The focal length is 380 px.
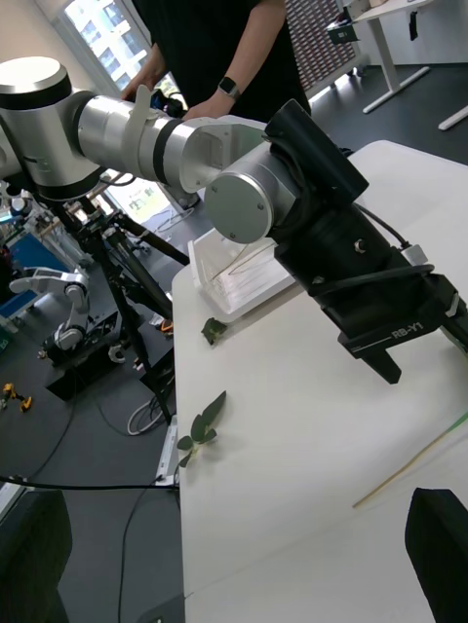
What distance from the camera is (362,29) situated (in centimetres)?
317.8

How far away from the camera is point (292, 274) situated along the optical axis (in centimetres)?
35.5

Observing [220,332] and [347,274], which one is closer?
[347,274]

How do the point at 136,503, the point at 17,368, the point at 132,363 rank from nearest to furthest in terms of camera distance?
the point at 136,503 → the point at 132,363 → the point at 17,368

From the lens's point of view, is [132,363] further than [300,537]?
Yes

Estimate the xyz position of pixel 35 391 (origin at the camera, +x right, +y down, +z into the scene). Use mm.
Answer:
(-1536, 628, 3023)

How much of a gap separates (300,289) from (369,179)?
36.7cm

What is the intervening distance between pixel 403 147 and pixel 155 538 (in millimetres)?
1564

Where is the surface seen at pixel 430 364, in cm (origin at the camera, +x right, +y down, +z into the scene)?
(26.4, 6.8, 50.0)

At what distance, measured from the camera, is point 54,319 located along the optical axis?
3.96 m

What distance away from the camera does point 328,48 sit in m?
3.48

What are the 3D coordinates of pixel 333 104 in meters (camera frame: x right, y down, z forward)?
(0.979, -1.952, 3.555)

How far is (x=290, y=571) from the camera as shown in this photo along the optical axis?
1.386 ft

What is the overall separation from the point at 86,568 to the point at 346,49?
4.33 m

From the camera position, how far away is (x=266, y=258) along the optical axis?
917 millimetres

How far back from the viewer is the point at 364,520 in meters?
0.42

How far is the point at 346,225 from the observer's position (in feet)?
1.04

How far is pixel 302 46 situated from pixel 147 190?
2.06 meters

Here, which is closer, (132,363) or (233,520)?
(233,520)

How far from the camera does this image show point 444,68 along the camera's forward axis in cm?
275.7

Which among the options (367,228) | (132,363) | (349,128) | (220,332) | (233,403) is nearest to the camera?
(367,228)

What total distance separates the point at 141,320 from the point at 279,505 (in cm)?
218.7

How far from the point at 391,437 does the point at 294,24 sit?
3.97 metres
